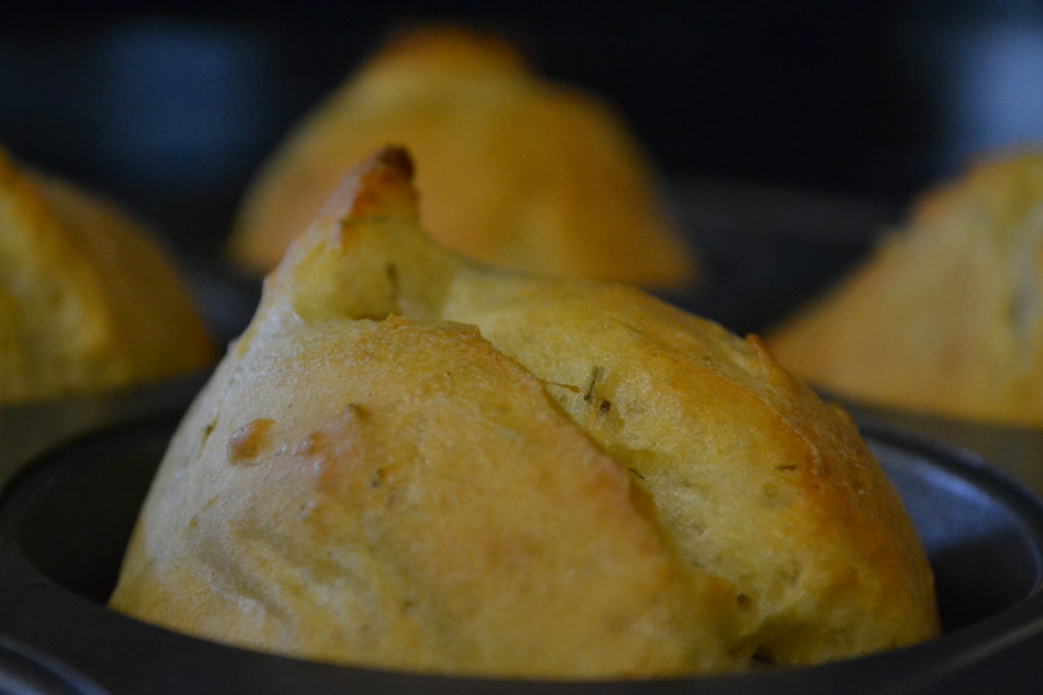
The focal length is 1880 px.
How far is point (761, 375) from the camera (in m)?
0.161
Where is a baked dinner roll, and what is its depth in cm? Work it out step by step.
Pixel: (511, 475)
Opposite edges: (179, 431), (918, 544)
Span in pixels = √((918 − 179)² + (544 − 431)²) = 748 px
Physical span ≈ 5.9 cm
Distance from the camera = focal length × physical span / span in pixels = 1880 × 5.9 / 748 = 14.8 cm
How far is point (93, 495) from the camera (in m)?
0.188
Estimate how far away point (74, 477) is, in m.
0.189
